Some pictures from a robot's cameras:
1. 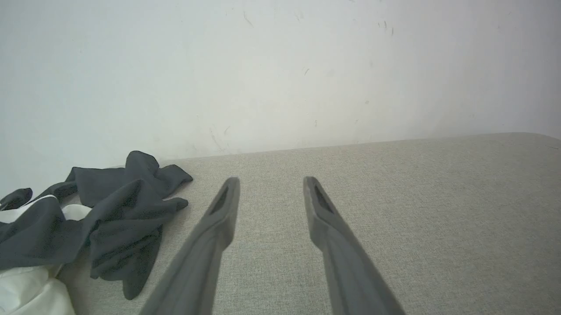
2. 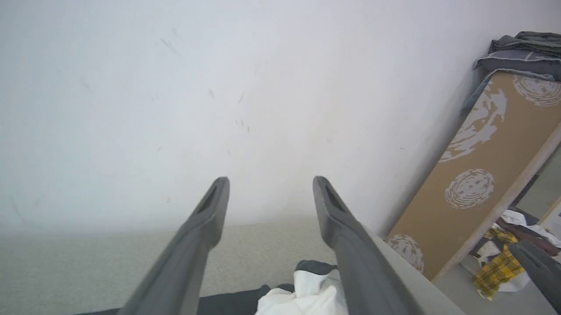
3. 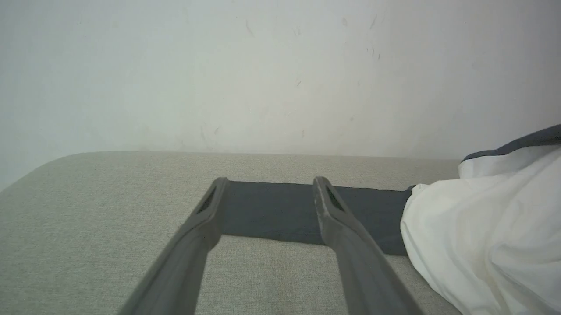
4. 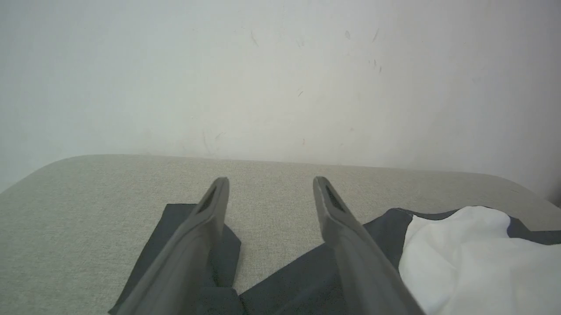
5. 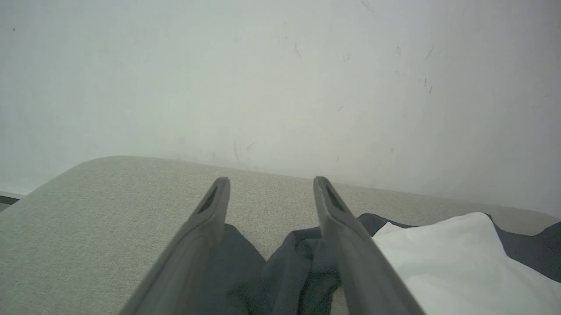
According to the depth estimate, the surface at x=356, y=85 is 18.4 inches from the camera.
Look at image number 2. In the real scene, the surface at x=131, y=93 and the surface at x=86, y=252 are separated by 10.6 inches, point to point.
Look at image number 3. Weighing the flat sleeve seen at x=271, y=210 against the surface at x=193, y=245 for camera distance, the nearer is the surface at x=193, y=245.
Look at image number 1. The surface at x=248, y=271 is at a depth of 8.6 inches.
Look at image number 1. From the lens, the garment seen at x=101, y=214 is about 8.1 inches away.
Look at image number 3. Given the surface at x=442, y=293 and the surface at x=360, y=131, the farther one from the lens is the surface at x=360, y=131.
